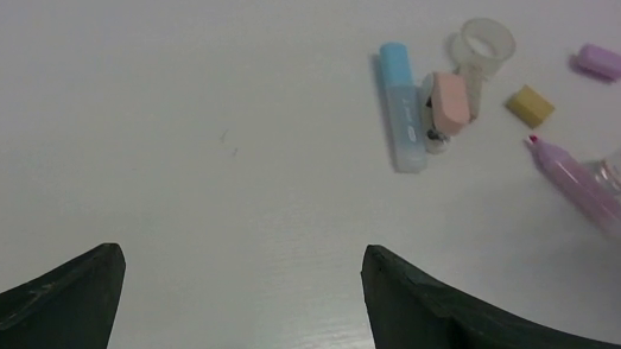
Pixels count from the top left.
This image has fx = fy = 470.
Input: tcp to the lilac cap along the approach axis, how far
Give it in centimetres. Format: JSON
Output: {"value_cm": 27.2}
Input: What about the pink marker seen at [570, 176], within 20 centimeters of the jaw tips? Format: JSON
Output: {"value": false}
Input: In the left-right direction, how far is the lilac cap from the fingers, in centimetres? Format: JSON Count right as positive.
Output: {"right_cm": 32.0}
